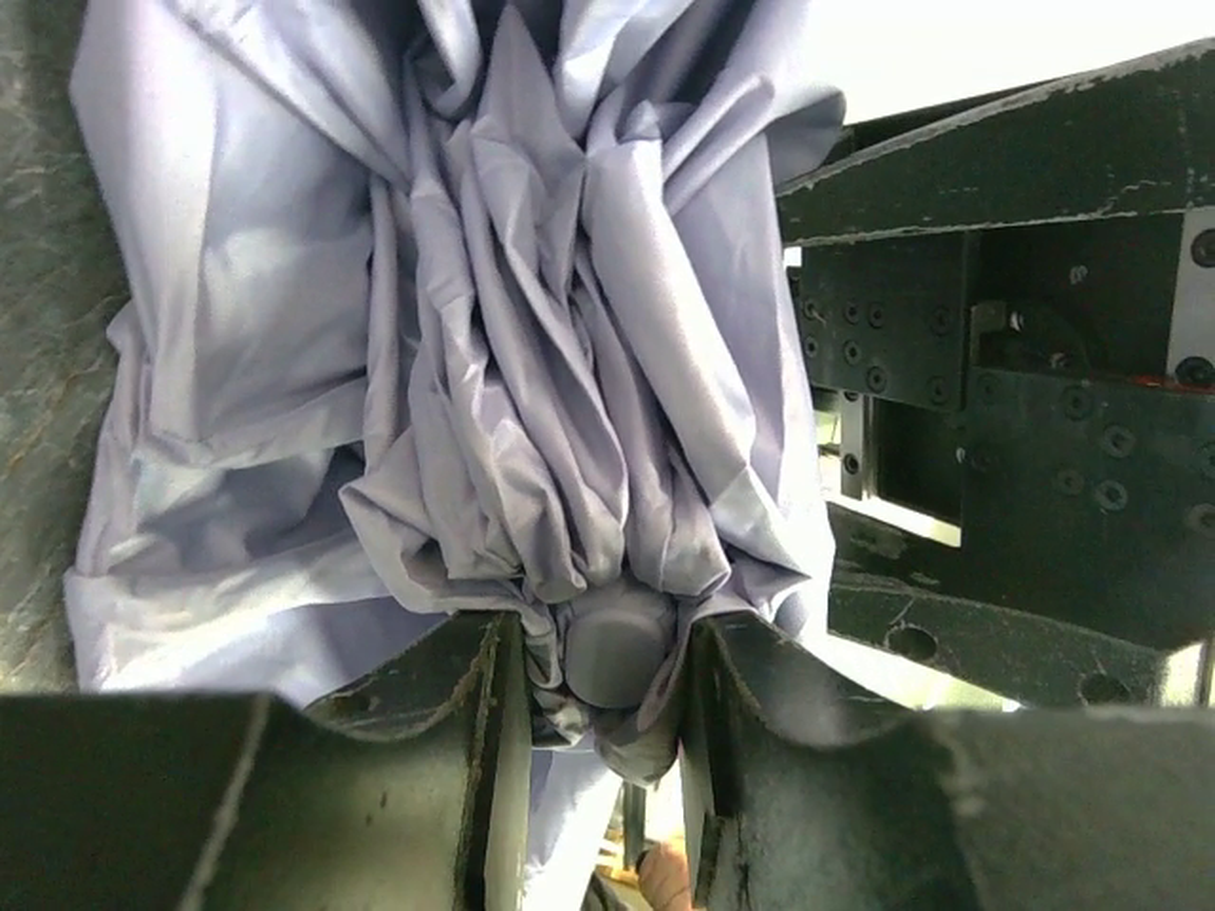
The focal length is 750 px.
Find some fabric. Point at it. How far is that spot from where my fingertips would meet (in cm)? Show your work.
Where the fingertips would meet: pixel (608, 556), depth: about 14.9 cm
Fabric: pixel (452, 336), depth: about 11.0 cm
Ahead = object depth - fingertip depth = 11.0 - 14.9 = -3.9 cm
Right of the fingertips: about -2.3 cm
Down from the fingertips: about -3.8 cm
Total distance = sqrt(ahead^2 + right^2 + down^2) = sqrt((-3.9)^2 + (-2.3)^2 + (-3.8)^2) = 5.9 cm
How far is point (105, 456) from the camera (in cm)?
11.5
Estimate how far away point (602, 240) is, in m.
0.110
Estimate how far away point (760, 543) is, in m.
0.116
